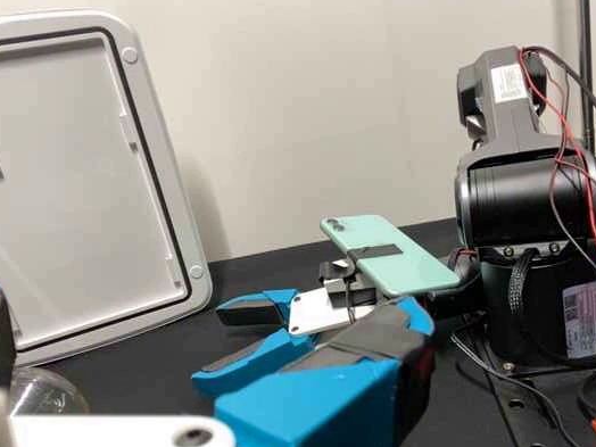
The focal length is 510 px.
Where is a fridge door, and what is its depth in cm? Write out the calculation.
Position in the image: (76, 180)
Edge pixels: (15, 15), (115, 340)
Size in the image = √((115 − 15)² + (340 − 15)²) = 340 px
Physical size ≈ 35.2 cm
Depth = focal length × physical size / size in the image = 510 × 35.2 / 340 = 52.8 cm
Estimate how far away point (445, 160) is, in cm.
76.3
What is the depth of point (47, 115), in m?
0.540
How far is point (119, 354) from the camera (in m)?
0.572
